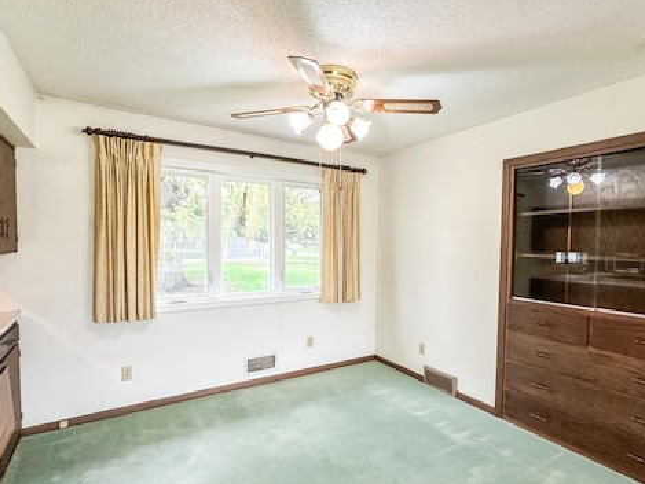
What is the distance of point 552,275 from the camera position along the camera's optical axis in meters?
2.87

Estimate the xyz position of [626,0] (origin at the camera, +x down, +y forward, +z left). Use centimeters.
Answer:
(-104, 159, -132)

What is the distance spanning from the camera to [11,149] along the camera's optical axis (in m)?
2.83

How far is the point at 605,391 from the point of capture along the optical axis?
238 cm

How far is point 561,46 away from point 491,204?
1.45m

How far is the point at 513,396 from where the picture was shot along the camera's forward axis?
2.95m

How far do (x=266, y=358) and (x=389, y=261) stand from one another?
1785 millimetres

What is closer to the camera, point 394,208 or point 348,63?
point 348,63

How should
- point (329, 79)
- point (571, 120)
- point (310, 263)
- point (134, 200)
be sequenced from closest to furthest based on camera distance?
point (329, 79) → point (571, 120) → point (134, 200) → point (310, 263)

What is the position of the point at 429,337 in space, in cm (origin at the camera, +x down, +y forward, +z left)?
(101, 382, -114)

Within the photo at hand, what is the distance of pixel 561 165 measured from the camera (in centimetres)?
278

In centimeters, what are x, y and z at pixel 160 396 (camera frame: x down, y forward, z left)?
(139, 335, 144)

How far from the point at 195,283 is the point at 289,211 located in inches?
48.3

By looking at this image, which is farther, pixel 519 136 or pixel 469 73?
pixel 519 136

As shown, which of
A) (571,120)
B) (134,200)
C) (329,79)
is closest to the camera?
(329,79)

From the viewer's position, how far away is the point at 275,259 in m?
4.00

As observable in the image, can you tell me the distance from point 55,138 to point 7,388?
182 centimetres

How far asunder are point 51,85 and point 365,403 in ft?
11.5

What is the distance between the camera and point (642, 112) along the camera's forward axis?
7.49 feet

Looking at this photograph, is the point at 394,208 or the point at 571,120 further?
the point at 394,208

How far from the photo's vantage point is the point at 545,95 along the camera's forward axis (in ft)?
8.64

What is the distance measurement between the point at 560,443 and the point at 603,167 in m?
2.03

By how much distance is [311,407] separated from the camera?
3264mm
